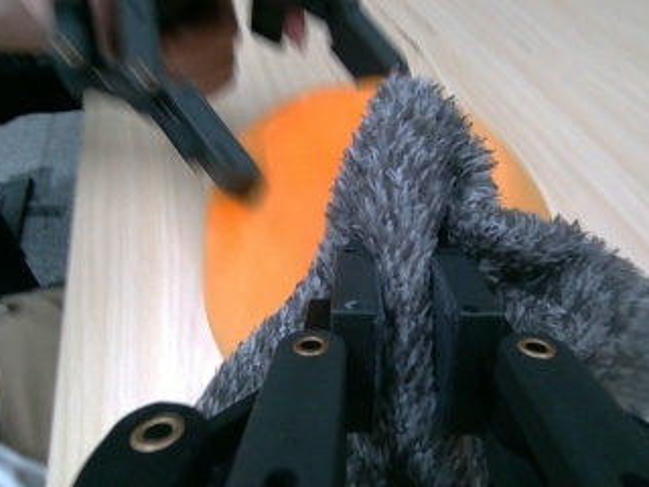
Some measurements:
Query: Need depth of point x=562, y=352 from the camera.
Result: 2.5 in
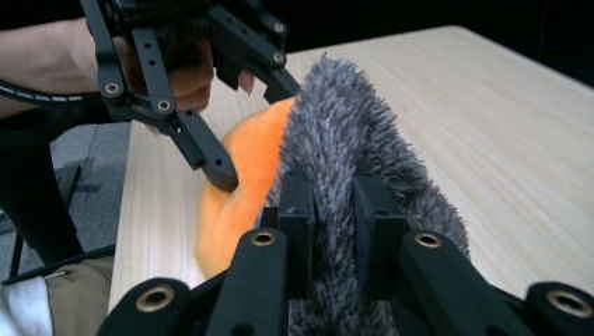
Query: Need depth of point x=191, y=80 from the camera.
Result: 7.7 in
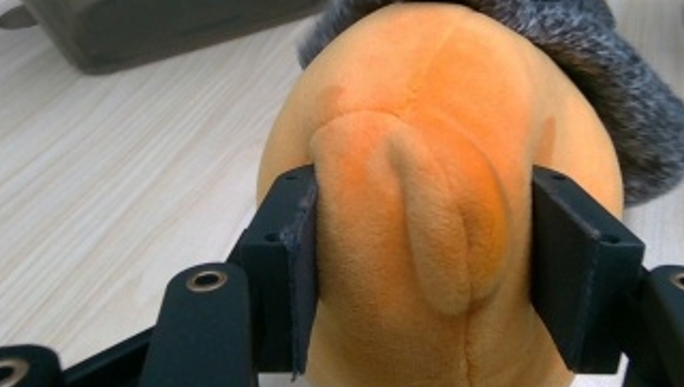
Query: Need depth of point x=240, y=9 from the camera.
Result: 12.7 in
